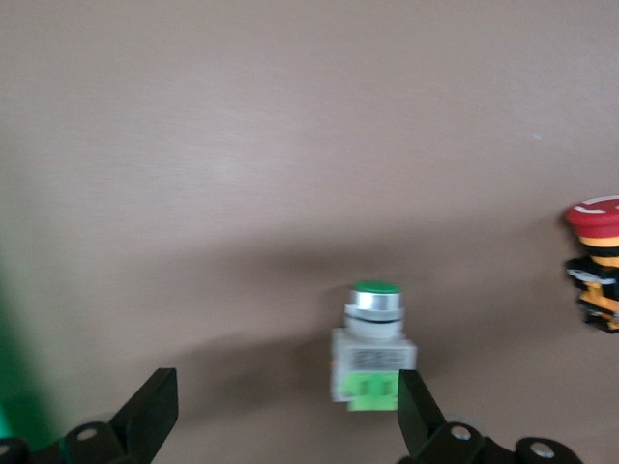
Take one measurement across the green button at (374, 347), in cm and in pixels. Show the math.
Physical size ~ 6.6 cm
Edge pixels: (373, 410), (376, 282)
Size in pixels = sqrt((376 - 373)**2 + (410 - 282)**2) = 128 px
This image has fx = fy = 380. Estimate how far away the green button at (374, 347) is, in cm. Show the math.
Depth = focal length * physical size / size in pixels = 380 * 6.6 / 128 = 19.6 cm
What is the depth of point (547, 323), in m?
0.230
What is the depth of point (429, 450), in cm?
9.6
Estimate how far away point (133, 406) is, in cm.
11.9
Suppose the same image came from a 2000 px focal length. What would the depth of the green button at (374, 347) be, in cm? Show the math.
Depth = focal length * physical size / size in pixels = 2000 * 6.6 / 128 = 103.1 cm
